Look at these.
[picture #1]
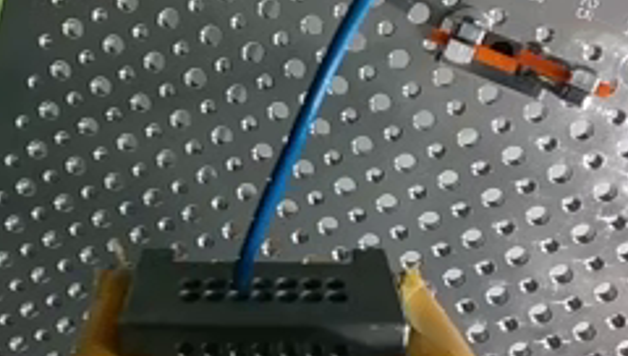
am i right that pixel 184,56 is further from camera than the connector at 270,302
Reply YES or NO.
YES.
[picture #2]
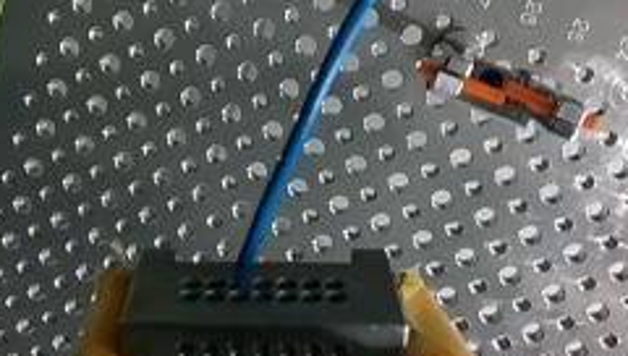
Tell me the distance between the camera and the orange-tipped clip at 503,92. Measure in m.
0.181
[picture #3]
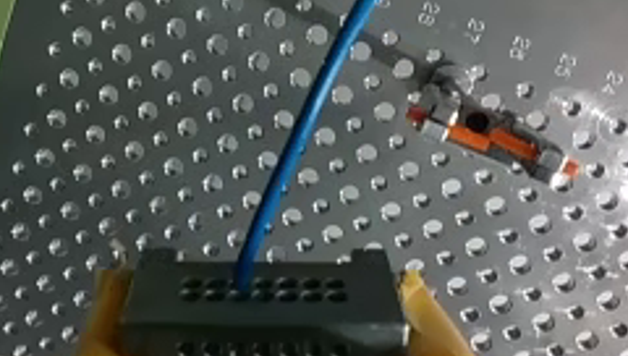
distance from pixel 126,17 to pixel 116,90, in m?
0.033
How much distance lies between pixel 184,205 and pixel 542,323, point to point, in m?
0.170
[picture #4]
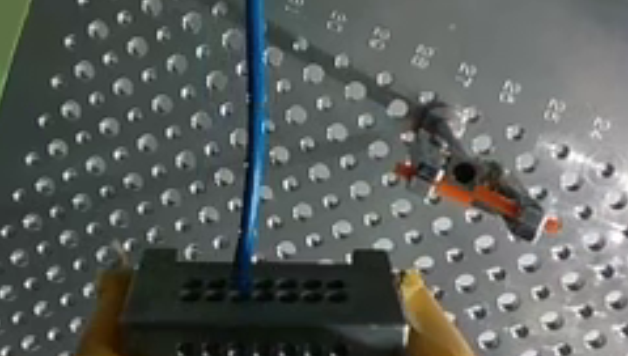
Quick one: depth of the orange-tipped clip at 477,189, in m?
0.197
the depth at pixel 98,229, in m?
0.377
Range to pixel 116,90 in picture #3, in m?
0.357
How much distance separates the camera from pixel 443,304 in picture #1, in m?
0.360
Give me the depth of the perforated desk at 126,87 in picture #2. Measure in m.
0.352
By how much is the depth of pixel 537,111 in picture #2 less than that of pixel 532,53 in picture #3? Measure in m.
0.153
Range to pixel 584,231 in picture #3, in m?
0.351
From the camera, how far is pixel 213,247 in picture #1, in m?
0.366
